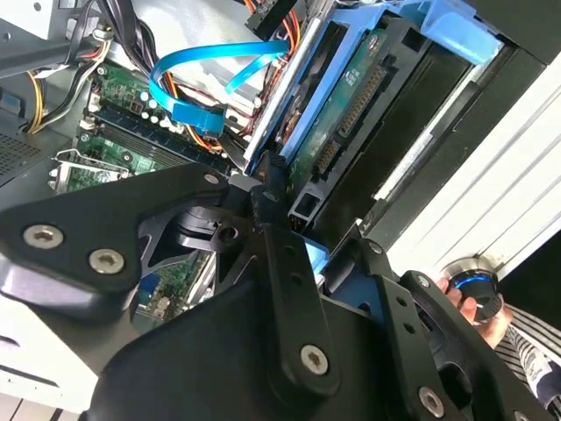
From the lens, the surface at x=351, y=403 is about 66 millimeters away.
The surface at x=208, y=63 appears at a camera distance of 326 millimeters.
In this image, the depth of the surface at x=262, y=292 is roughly 79 millimeters.
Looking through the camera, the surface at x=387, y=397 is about 69 millimeters away.
